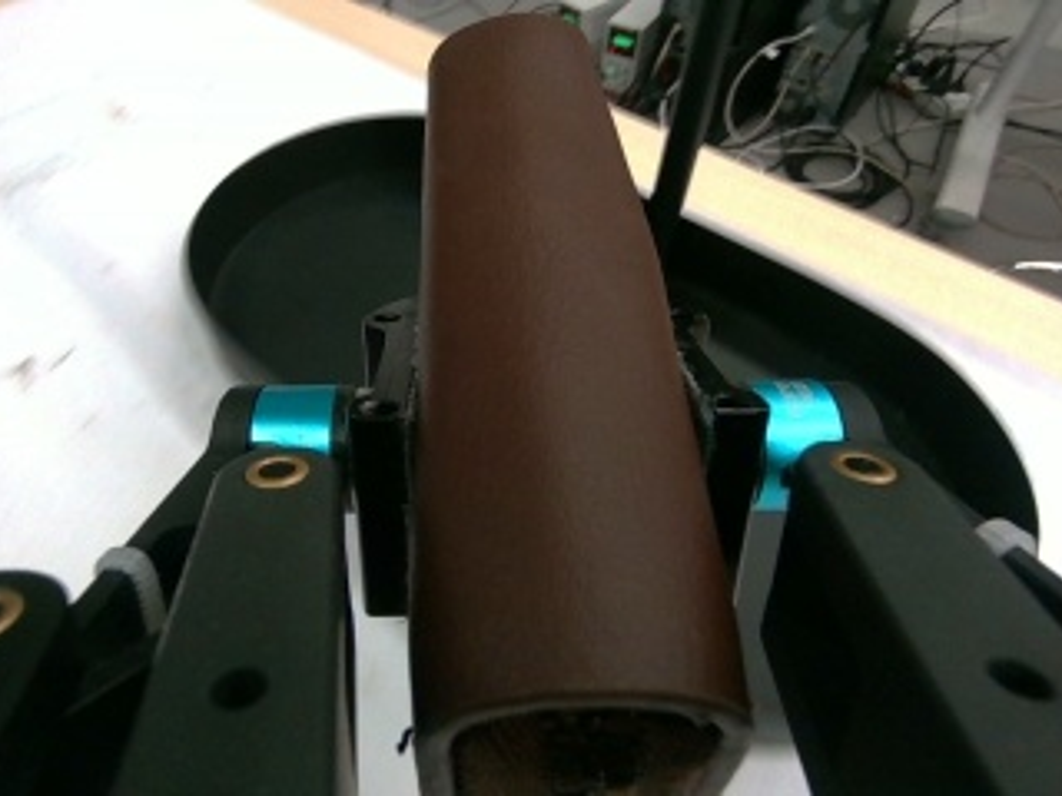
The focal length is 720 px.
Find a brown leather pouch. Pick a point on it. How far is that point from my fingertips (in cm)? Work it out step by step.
Where the fingertips would meet: at (527, 439), depth ≈ 11.2 cm
Brown leather pouch: at (572, 635), depth ≈ 6.7 cm
Forward = object depth − fingertip depth = 6.7 − 11.2 = -4.5 cm
Right of the fingertips ≈ 0.1 cm
Down from the fingertips ≈ 1.5 cm
Distance = √(forward² + right² + down²) = √((-4.5)² + 0.1² + 1.5²) = 4.7 cm
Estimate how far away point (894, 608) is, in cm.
5.7
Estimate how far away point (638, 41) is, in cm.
142.3
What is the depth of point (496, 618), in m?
0.070
